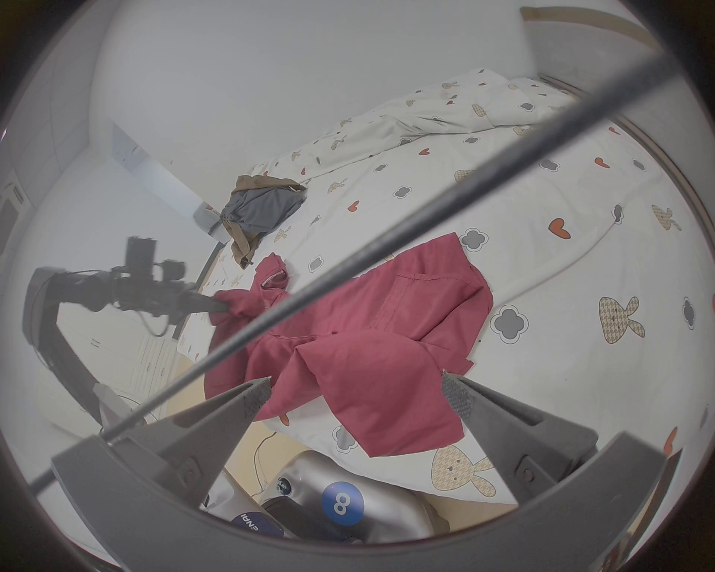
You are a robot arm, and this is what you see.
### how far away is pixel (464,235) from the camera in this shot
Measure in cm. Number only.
29.1

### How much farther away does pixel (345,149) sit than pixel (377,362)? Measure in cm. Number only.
51.6

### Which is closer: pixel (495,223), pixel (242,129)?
pixel (495,223)

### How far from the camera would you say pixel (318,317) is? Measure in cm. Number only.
35.8

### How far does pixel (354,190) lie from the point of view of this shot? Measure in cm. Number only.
55.4

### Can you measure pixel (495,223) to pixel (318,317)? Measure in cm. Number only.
35.5

